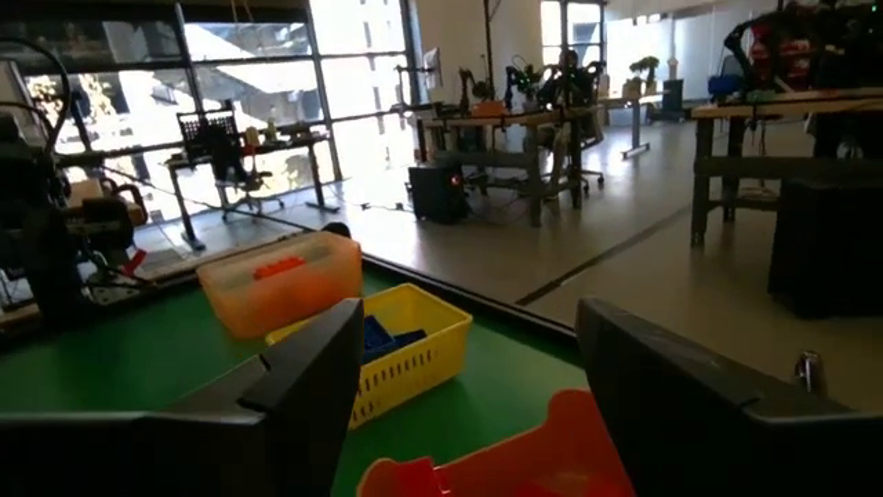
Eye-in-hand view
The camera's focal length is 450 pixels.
Q: From the camera, how far is the red-orange basket at (556, 461)? Reply in plain English.
A: The camera is 280 millimetres from the red-orange basket at (556, 461).
Q: Along the approach vector, what's the offset from the TCP to the yellow basket at (409, 309)? Reply in plain English.
A: The yellow basket at (409, 309) is 320 millimetres ahead.
Q: Estimate how far the yellow basket at (409, 309) sits to the left or right of the gripper tips. Reply in plain English.
A: Roughly 42 millimetres to the left for the yellow basket at (409, 309).
